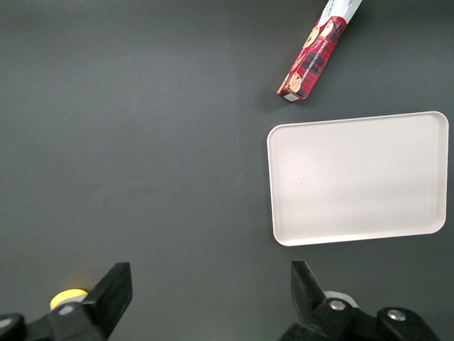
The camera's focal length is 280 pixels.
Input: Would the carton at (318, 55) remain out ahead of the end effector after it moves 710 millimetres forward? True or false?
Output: false
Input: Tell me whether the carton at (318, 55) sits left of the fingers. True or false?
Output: false
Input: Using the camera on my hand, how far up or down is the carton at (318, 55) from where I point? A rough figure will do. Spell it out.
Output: up by two hundred one millimetres
